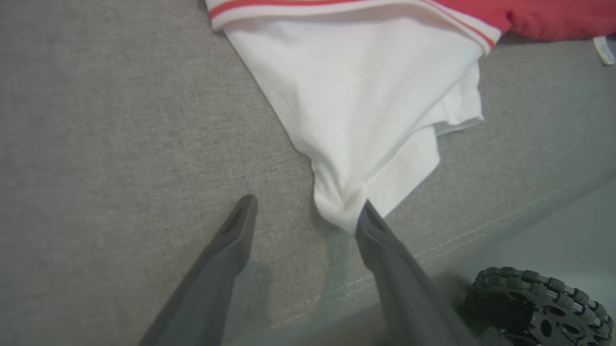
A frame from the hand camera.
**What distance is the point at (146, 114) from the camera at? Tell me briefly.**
The depth is 0.093 m.

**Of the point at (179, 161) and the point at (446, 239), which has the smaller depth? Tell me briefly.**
Should be the point at (179, 161).

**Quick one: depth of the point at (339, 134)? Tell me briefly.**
It's about 0.103 m away.

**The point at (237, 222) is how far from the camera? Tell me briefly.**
Close to 0.084 m.

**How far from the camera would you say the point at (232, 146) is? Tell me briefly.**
Maybe 0.100 m.

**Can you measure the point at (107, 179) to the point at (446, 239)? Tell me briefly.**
Roughly 0.162 m in a straight line.

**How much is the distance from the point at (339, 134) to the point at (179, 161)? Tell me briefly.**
Straight line: 0.066 m.

